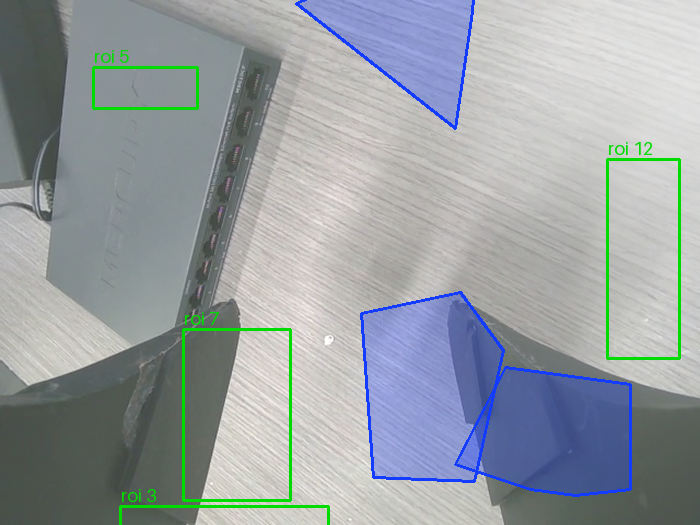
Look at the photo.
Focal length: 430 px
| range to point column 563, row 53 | 5.4in. |
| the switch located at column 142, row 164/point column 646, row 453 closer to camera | Point column 646, row 453. |
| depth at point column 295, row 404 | 8.5in. |
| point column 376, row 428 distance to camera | 7.8in. |
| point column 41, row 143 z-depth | 8.8in. |
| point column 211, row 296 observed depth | 8.8in. |
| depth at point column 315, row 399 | 8.3in. |
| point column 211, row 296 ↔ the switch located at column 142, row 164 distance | 2.9in. |
